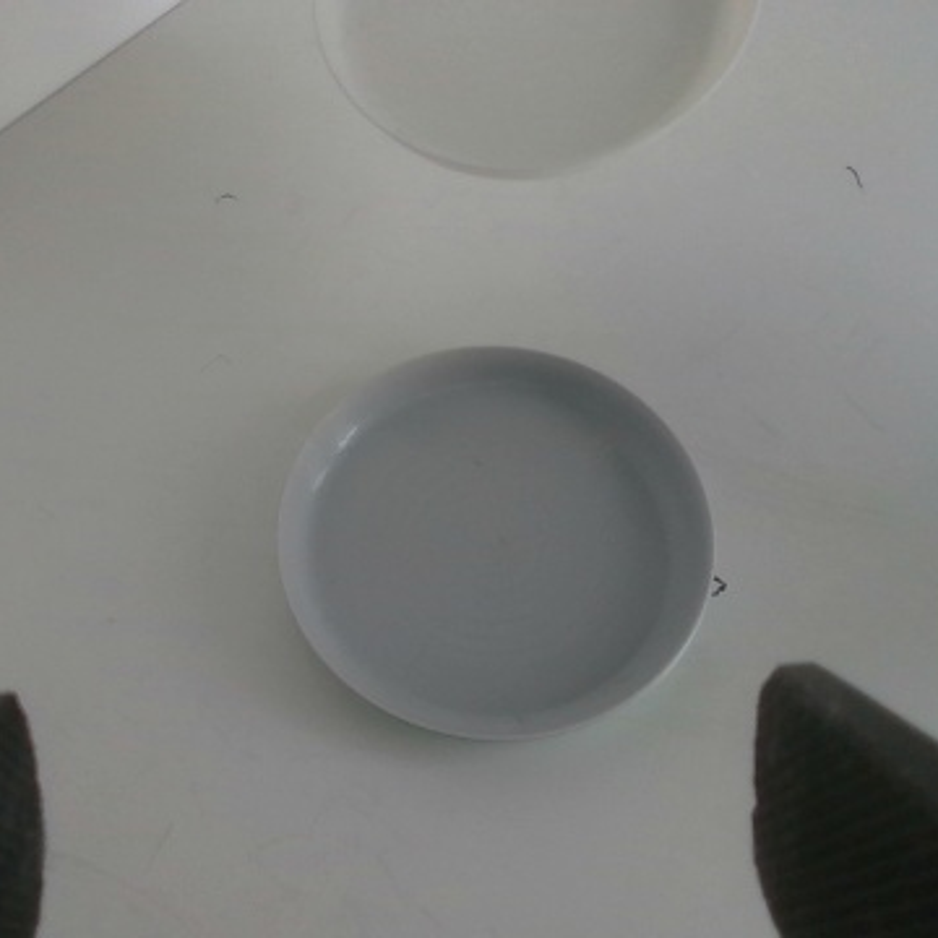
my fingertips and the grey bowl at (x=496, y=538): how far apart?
407 mm from the fingertips.
